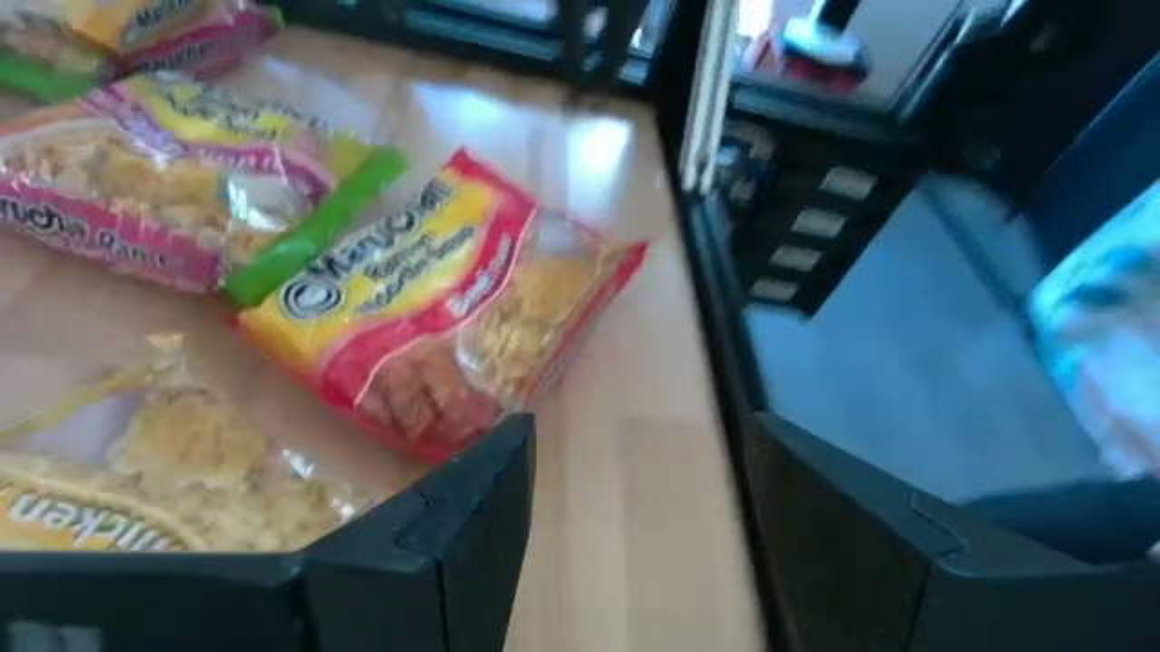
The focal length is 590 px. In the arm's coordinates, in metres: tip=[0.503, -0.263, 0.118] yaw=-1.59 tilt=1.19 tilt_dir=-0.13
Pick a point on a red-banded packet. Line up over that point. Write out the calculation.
Red-banded packet: at (426, 310)
Where the gripper would land: below the image
Offset right in the image ≈ -0.053 m
Offset up in the image ≈ 0.108 m
Image right, in the arm's axes = (cos(yaw), sin(yaw)) = (cos(-1.59), sin(-1.59)) = (-0.019, -1.000)
Image up, in the arm's axes = (-sin(yaw), cos(yaw)) = (1.000, -0.019)
Move = offset right × image right + offset up × image up = -0.053 × (-0.019, -1.000) + 0.108 × (1.000, -0.019) = (0.109, 0.051) m
Goal = tip + move = (0.503, -0.263) + (0.109, 0.051) = (0.612, -0.212) m
Distance to move = √(0.109² + 0.051²) = 0.120 m
Already lined up (within 0.02 m)? 0.120 ≥ 0.02, so no
